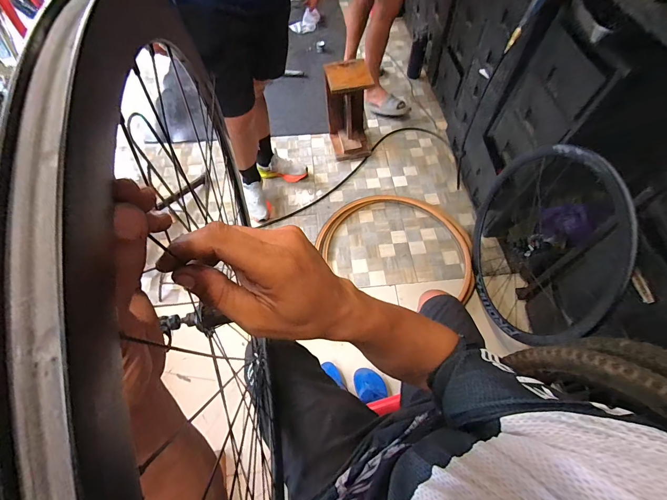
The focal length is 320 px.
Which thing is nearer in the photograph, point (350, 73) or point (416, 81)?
point (350, 73)

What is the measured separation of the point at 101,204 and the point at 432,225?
1.412 m

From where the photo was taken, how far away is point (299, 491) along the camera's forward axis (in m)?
0.534

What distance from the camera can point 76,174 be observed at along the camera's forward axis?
114 millimetres

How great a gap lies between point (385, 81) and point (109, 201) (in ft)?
7.256

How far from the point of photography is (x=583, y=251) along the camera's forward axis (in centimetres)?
89.8

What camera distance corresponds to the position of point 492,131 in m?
1.307

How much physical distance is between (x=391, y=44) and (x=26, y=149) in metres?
2.566

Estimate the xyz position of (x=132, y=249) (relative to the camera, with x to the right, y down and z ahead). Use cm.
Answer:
(-8.5, 0.0, 13.4)

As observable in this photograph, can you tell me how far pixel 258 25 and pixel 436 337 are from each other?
0.976m

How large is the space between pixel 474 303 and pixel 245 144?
3.530ft

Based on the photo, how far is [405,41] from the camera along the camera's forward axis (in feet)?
7.673

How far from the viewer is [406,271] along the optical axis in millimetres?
1342

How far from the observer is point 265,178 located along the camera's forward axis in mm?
1595

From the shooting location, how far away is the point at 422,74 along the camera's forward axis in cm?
205.0

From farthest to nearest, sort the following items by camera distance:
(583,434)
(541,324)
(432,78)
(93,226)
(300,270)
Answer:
1. (432,78)
2. (541,324)
3. (583,434)
4. (300,270)
5. (93,226)

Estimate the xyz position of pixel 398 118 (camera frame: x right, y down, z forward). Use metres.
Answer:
(0.379, -0.760, 1.838)

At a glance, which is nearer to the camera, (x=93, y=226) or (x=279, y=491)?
(x=93, y=226)

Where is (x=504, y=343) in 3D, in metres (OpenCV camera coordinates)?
(0.627, 0.343, 1.167)

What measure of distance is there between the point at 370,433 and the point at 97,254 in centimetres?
58.8

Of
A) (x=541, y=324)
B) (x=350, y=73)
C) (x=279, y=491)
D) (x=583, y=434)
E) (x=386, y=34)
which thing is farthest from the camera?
(x=386, y=34)

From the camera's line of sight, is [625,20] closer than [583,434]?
No

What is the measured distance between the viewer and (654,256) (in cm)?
68.6
